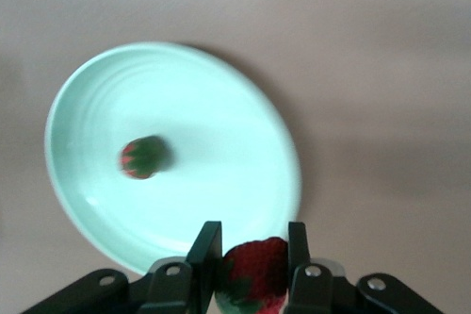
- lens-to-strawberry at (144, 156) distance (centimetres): 26.8
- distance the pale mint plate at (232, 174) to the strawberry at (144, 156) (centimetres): 6.7
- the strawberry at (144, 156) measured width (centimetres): 3.8
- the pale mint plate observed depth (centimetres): 28.3
